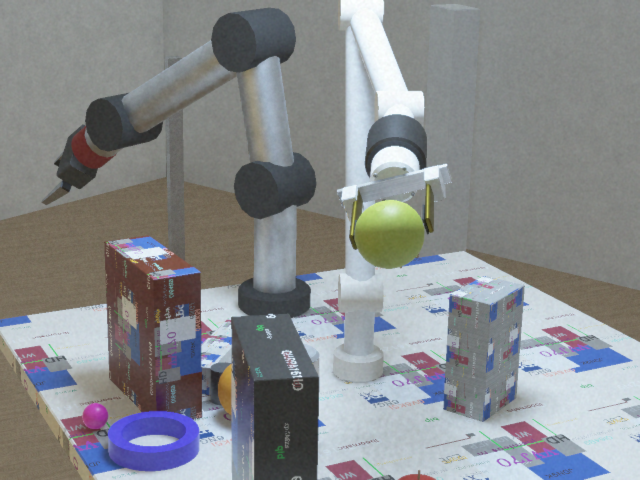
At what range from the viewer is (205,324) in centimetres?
180.5

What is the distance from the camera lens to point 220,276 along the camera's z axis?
15.394 ft

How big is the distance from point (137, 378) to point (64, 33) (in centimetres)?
417.1

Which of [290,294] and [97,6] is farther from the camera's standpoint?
[97,6]

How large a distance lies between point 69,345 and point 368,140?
1.908 feet

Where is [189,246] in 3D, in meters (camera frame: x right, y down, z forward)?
(-0.548, 0.027, 5.045)

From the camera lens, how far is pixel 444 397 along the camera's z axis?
5.032 feet

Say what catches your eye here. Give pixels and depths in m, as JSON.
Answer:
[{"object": "box", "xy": [154, 326], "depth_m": 1.434}, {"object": "ball", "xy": [95, 416], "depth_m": 1.453}]

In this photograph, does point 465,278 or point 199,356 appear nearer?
point 199,356

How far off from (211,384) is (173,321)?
13.5 centimetres

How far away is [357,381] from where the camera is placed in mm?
1609

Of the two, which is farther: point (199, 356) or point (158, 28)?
point (158, 28)

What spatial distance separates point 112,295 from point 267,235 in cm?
33.1

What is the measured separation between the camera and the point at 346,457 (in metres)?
1.412

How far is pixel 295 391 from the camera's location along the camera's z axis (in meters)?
1.120

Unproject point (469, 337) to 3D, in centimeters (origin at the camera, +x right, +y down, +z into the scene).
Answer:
(18.5, 12.1, 148.9)

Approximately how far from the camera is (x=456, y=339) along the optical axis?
4.927ft

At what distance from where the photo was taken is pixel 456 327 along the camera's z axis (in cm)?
149.7
